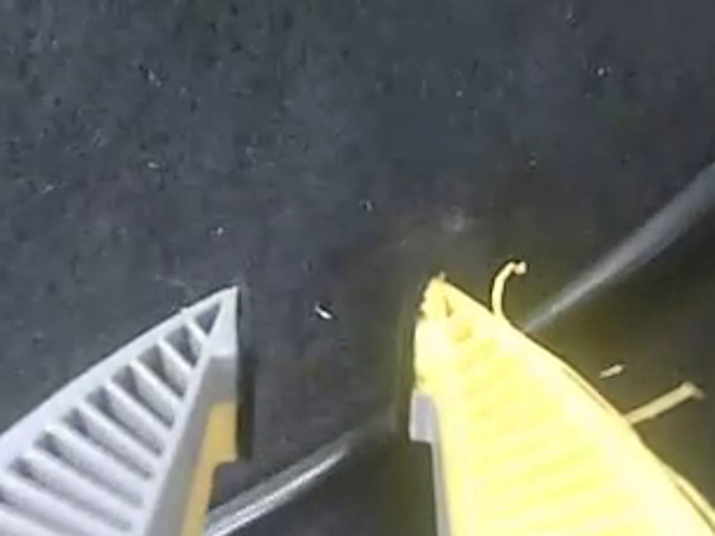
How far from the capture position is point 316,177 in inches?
5.88

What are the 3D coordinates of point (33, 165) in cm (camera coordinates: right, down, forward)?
(-4.7, -1.5, 15.3)

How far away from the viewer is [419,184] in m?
0.148

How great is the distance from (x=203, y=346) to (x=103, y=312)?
4.0cm

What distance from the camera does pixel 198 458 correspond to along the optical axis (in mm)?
106

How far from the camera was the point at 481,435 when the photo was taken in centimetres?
10.3

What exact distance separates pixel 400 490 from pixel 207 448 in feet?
0.138

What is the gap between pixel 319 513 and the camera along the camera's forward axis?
146mm

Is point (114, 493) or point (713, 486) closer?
point (114, 493)

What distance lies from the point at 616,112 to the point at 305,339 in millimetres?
54

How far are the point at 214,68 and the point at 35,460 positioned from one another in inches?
2.88

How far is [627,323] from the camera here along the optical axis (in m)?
0.143

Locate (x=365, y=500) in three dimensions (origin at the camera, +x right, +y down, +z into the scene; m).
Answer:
(0.001, 0.031, 0.145)

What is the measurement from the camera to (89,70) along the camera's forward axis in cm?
15.4

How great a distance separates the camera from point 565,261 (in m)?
0.144

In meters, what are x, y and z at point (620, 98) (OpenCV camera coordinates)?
(0.037, -0.024, 0.146)

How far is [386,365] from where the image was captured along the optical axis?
5.71 inches

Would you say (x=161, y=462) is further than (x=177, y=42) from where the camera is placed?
No

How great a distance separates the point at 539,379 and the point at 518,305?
0.110 ft

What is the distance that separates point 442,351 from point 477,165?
0.124 ft
